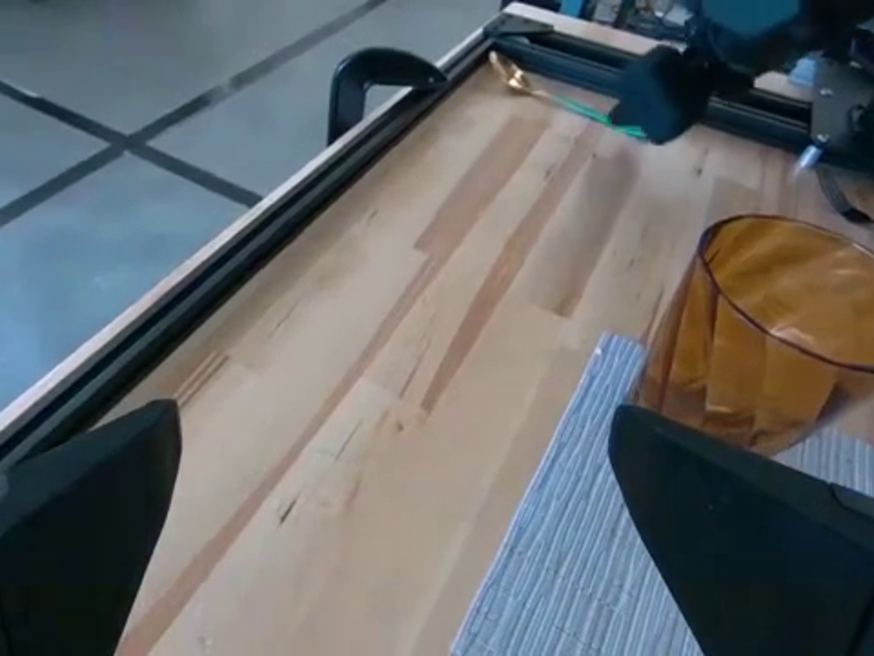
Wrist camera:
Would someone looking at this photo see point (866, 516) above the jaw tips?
No.

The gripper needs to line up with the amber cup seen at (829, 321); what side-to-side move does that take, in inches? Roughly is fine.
Just about 8 in to the right.

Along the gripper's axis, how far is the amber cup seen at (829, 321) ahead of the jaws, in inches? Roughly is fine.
Estimated 6 in.

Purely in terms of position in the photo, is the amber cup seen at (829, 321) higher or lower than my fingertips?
In the photo, the amber cup seen at (829, 321) appears higher than the fingertips.

